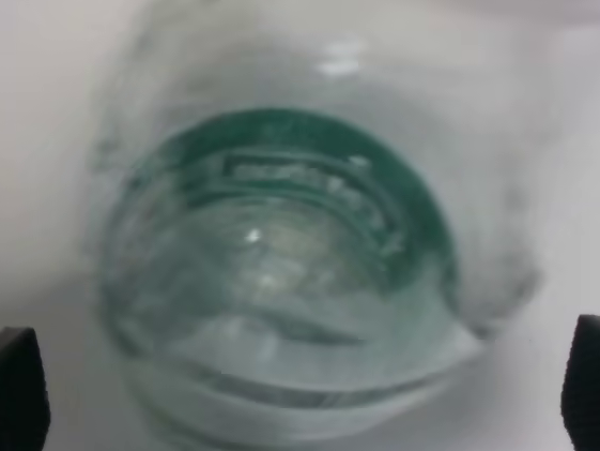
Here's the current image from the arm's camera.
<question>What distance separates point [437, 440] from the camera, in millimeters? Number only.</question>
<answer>150</answer>
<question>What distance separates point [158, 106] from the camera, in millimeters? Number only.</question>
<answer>181</answer>
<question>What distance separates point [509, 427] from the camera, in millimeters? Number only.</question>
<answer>154</answer>
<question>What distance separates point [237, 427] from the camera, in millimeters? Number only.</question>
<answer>146</answer>
